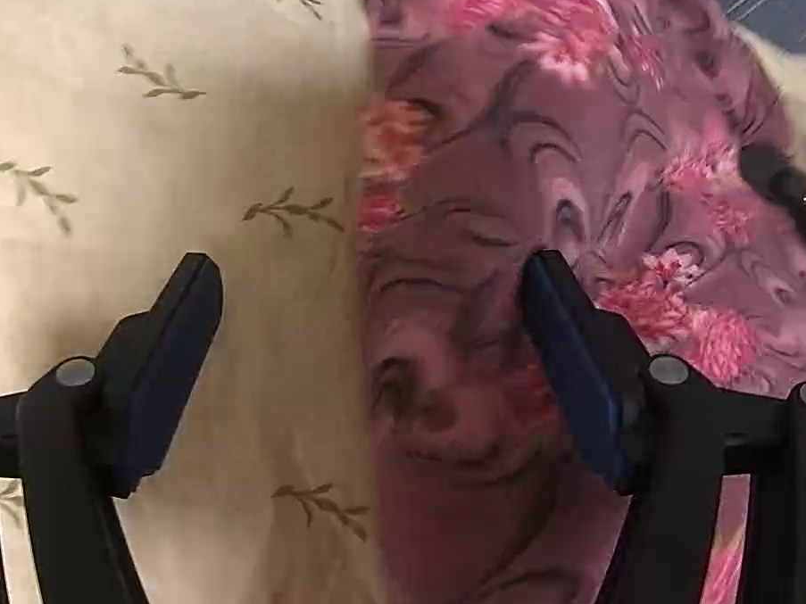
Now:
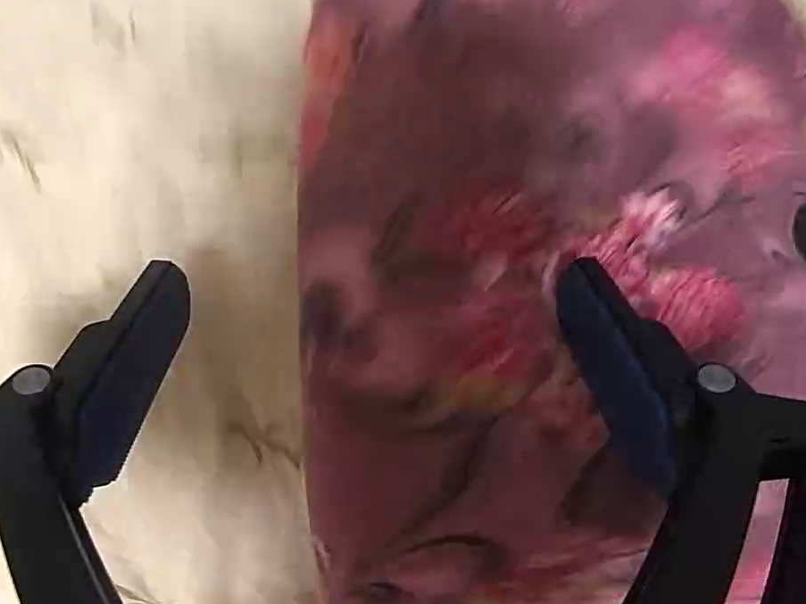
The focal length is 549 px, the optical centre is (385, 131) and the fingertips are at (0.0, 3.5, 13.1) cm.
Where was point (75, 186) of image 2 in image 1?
[93, 230]
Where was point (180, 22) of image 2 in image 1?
[212, 60]
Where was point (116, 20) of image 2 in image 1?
[141, 50]
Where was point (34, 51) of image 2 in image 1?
[48, 73]
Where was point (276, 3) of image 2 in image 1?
[317, 48]
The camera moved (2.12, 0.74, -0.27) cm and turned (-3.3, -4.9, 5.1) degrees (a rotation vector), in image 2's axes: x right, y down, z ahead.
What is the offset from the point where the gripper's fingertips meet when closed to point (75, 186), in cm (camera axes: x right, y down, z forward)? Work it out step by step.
In image 1: (93, 230)
Lens distortion: too large to triangulate
Depth by eye ~ 11.6 cm
Right of the camera ~ -7.4 cm
Down from the camera ~ 1.3 cm
From the fingertips = (right, down, depth) - fingertips = (-7.4, 1.3, 11.6) - (0.0, 3.5, 13.1) = (-7.4, -2.2, -1.5) cm
Would closing now pinch that exact spot? no
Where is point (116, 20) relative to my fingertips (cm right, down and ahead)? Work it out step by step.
In image 1: (141, 50)
Lens distortion: too large to triangulate
Depth by eye ~ 13.5 cm
Right of the camera ~ -7.3 cm
Down from the camera ~ -3.0 cm
From the fingertips = (right, down, depth) - fingertips = (-7.3, -3.0, 13.5) - (0.0, 3.5, 13.1) = (-7.3, -6.5, 0.4) cm
Would closing now pinch that exact spot? no
